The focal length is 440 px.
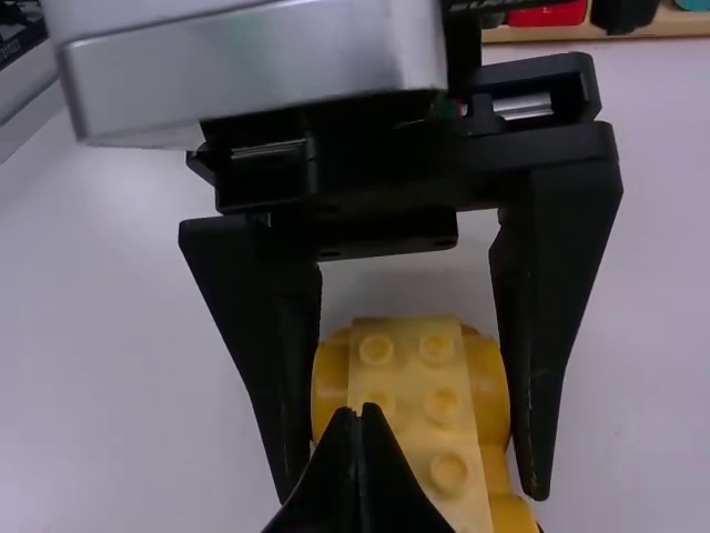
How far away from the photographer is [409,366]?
111 mm

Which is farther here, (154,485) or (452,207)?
(154,485)

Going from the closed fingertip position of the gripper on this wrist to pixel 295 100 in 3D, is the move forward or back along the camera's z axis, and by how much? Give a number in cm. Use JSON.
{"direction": "back", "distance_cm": 3.9}

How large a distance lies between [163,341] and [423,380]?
115 mm

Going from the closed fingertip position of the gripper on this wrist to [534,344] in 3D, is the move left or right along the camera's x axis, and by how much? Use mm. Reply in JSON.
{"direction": "right", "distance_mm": 41}

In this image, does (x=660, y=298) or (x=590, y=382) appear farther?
(x=660, y=298)

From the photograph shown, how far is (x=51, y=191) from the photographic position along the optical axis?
24.6cm

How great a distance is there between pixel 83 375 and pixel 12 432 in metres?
0.027

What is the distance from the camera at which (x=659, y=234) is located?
19.2cm

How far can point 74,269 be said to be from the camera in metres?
0.204

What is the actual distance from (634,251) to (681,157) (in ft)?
0.277

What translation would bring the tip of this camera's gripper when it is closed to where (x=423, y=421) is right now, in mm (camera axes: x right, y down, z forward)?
(15, 1, 9)

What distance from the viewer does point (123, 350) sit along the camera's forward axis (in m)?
0.174

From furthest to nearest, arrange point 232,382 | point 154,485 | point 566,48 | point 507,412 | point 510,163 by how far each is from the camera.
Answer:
1. point 566,48
2. point 232,382
3. point 154,485
4. point 507,412
5. point 510,163

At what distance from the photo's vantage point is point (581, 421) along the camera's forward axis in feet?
0.462

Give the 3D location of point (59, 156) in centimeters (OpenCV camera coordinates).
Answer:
(-18.6, -7.2, 27.0)

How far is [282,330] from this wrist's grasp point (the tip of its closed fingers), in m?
0.032

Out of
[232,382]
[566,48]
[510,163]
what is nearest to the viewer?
[510,163]

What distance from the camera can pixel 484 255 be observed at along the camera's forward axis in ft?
0.630

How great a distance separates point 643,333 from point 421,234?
0.325 ft

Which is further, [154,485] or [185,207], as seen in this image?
[185,207]

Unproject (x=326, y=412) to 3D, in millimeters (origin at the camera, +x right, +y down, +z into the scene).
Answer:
(-8, 37, 114)

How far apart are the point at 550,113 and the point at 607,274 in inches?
4.21

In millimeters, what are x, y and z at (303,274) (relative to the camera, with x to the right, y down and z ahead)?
(-16, 1, 131)

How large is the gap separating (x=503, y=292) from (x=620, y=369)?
0.066m

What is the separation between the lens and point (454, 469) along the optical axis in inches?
3.83

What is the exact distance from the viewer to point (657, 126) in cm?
24.8
